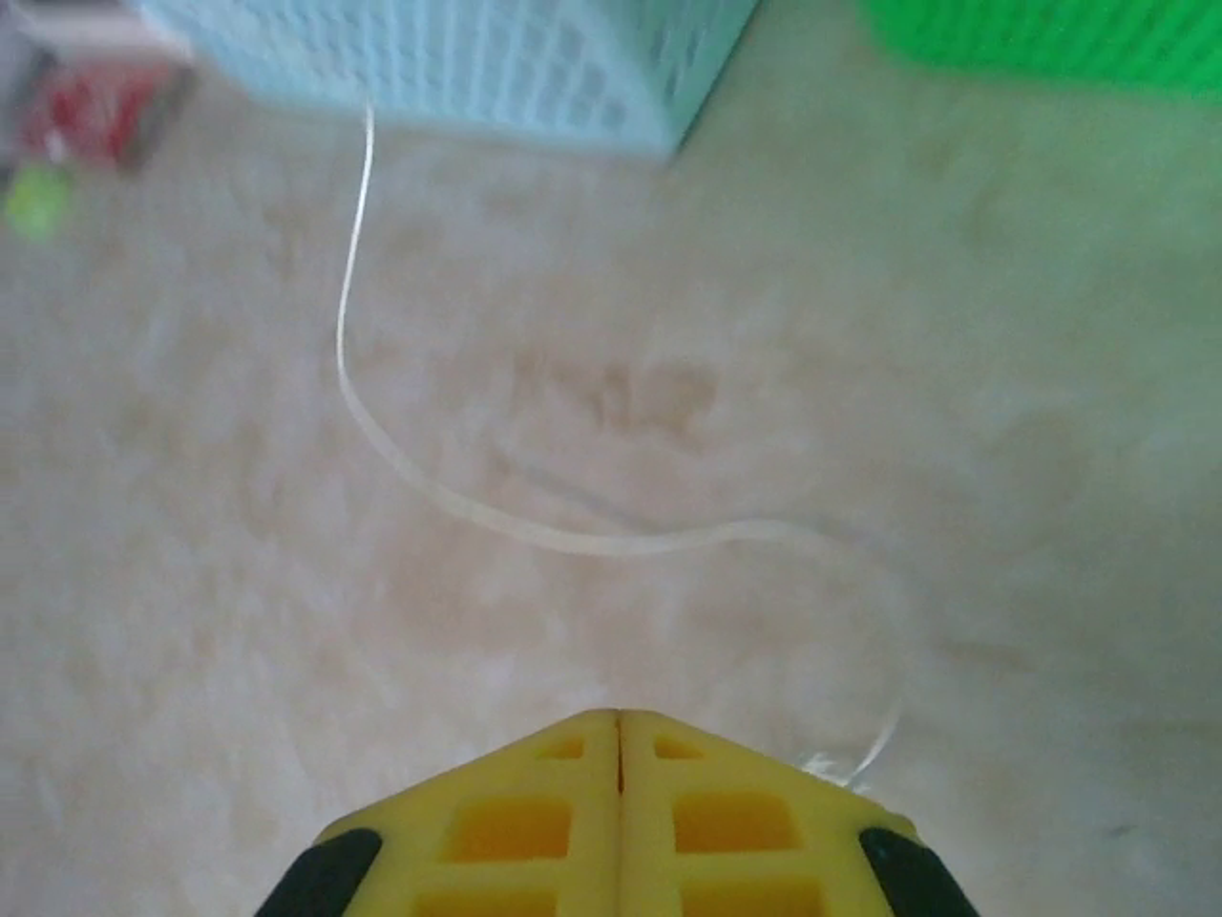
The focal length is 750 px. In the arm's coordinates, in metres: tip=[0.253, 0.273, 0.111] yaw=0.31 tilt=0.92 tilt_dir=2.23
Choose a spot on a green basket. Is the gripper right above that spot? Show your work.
Green basket: pixel (1121, 42)
Going straight down, the gripper lands at: (793, 763)
Error right in the image ≈ 0.102 m
Error up in the image ≈ 0.162 m
Image right, in the arm's axes = (cos(yaw), sin(yaw)) = (cos(0.31), sin(0.31)) = (0.952, 0.305)
Image up, in the arm's axes = (-sin(yaw), cos(yaw)) = (-0.305, 0.952)
Move = error right × image right + error up × image up = 0.102 × (0.952, 0.305) + 0.162 × (-0.305, 0.952) = (0.048, 0.185) m
New position = tip + move = (0.253, 0.273) + (0.048, 0.185) = (0.301, 0.458) m
Length of the move = √(0.048² + 0.185²) = 0.191 m
Lined up (within 0.02 m)? 0.191 ≥ 0.02, so no
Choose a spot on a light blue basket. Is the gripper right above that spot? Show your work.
Light blue basket: pixel (608, 75)
Going straight down, the gripper lands at: (793, 763)
Error right in the image ≈ -0.027 m
Error up in the image ≈ 0.194 m
Image right, in the arm's axes = (cos(yaw), sin(yaw)) = (cos(0.31), sin(0.31)) = (0.952, 0.305)
Image up, in the arm's axes = (-sin(yaw), cos(yaw)) = (-0.305, 0.952)
Move = error right × image right + error up × image up = -0.027 × (0.952, 0.305) + 0.194 × (-0.305, 0.952) = (-0.085, 0.176) m
New position = tip + move = (0.253, 0.273) + (-0.085, 0.176) = (0.168, 0.449) m
Length of the move = √((-0.085)² + 0.176²) = 0.195 m
Lined up (within 0.02 m)? 0.195 ≥ 0.02, so no
